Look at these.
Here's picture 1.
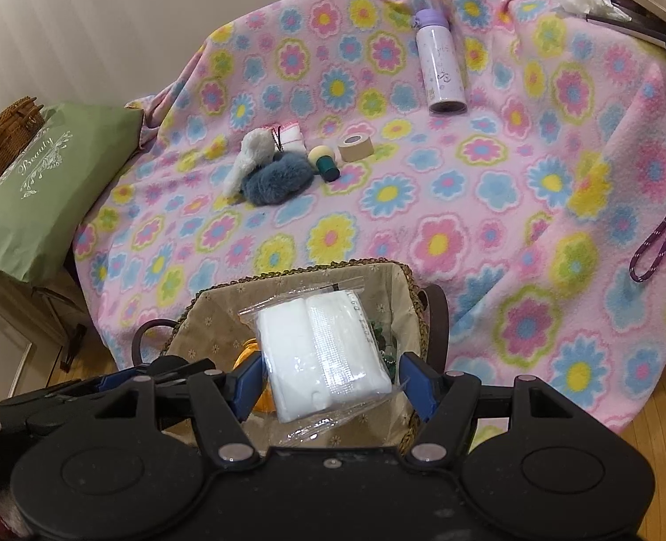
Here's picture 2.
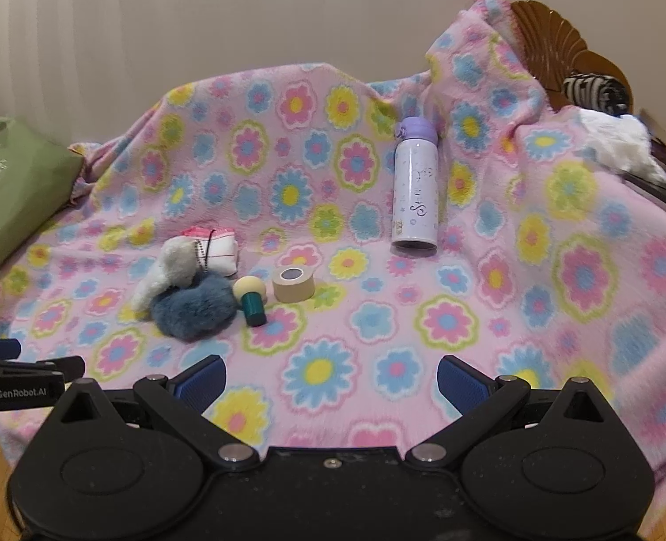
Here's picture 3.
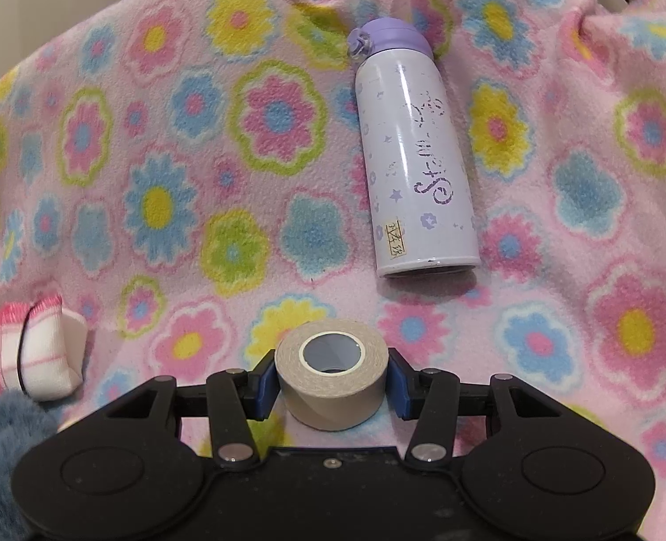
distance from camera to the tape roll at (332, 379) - 11.1 cm
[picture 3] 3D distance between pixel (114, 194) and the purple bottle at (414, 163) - 21.1 cm
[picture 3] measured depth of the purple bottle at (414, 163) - 17.3 cm
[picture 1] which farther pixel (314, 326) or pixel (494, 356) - pixel (494, 356)
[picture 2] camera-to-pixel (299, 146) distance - 45.4 cm
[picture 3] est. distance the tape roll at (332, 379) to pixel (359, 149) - 16.2 cm
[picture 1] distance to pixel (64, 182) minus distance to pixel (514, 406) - 37.8 cm
